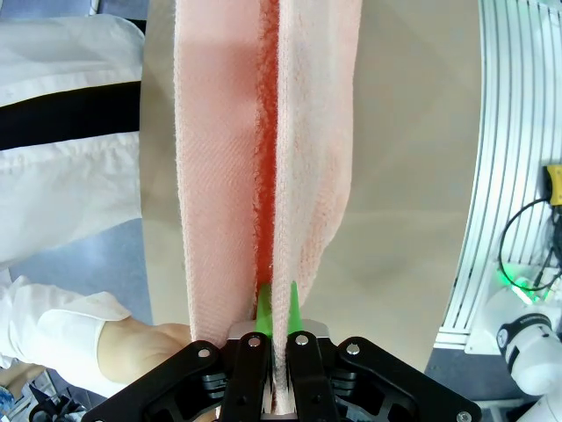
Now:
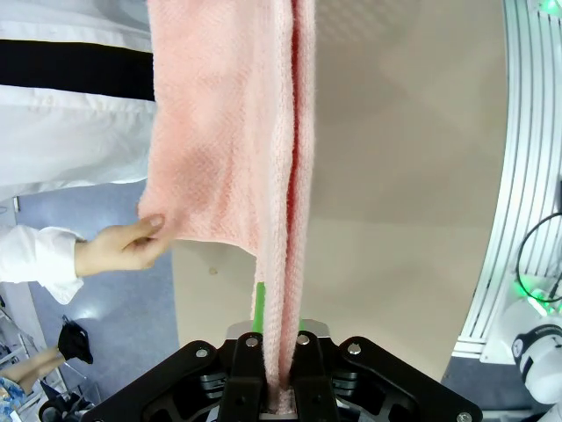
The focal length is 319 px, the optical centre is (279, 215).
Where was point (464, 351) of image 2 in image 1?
[447, 342]
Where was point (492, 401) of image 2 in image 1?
[481, 391]
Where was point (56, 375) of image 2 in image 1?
[45, 379]
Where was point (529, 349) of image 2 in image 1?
[515, 339]
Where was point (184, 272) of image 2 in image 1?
[159, 268]
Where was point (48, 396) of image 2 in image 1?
[38, 399]
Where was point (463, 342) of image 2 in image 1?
[446, 333]
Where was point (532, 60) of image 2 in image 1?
[511, 45]
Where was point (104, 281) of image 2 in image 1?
[88, 282]
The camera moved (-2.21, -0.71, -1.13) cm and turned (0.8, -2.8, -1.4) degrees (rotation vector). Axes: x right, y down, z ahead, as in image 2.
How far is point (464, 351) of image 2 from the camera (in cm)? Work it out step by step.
Match in image 1: (447, 342)
Lens distortion: too large to triangulate
Depth ≈ 63.7 cm
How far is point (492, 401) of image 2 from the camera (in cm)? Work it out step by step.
Match in image 1: (481, 391)
Lens distortion: too large to triangulate
Depth ≈ 151.9 cm
